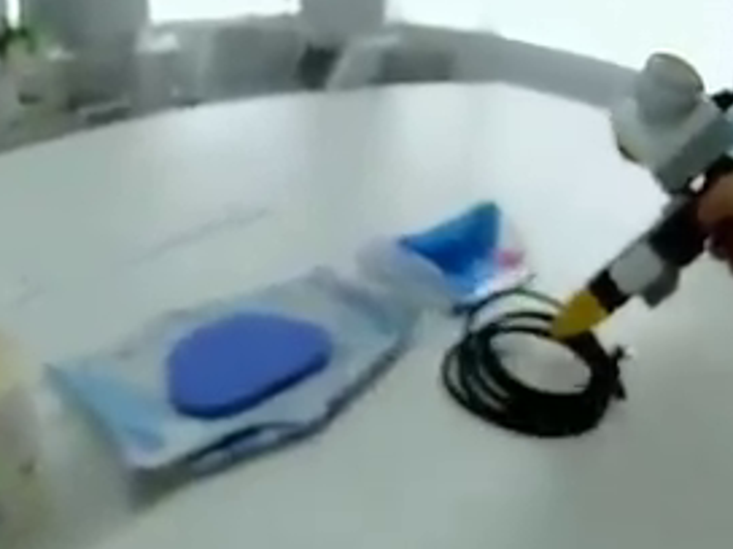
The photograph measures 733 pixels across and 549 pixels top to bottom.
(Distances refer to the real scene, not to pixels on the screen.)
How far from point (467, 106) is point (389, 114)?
1.085 ft

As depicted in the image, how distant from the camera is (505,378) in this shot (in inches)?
12.99

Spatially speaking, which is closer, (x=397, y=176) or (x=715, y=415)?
(x=715, y=415)

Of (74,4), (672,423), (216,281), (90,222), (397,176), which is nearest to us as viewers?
(672,423)

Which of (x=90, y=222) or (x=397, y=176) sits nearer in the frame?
(x=90, y=222)

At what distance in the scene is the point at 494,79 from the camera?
2.573m

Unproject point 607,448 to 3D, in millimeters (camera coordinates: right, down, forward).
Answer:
(143, 93, 301)

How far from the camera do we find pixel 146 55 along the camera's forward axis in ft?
8.763

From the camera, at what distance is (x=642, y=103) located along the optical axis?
0.988 feet

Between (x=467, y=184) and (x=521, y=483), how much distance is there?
514mm

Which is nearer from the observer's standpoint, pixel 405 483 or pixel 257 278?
pixel 405 483

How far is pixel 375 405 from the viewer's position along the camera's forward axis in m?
0.317

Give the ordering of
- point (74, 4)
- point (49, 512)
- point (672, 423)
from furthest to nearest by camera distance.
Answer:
point (74, 4) > point (672, 423) > point (49, 512)

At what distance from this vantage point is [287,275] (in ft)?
1.486

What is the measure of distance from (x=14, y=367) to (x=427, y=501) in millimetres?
196

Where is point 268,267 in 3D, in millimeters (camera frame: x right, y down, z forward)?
(-79, -6, 462)

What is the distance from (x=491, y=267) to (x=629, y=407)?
7.18 inches

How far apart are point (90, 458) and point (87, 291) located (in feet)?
0.629

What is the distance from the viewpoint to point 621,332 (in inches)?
16.82

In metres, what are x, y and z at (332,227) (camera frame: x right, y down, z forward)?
(-0.032, -0.046, 0.552)

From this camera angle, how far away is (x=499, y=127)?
1.170m

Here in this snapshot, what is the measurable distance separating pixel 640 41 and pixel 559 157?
1.562 metres

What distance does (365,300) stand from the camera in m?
0.387
